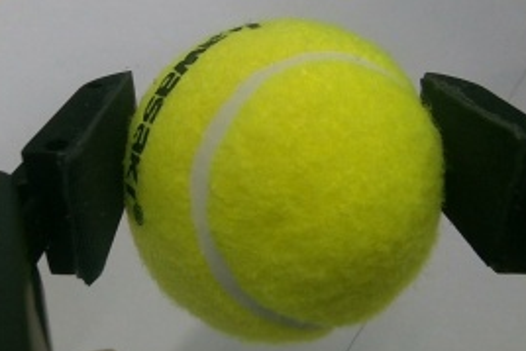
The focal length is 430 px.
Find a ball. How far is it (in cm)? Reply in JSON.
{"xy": [285, 177], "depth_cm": 5.8}
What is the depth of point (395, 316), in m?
0.200
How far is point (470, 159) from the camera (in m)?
0.088
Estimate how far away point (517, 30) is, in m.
0.330
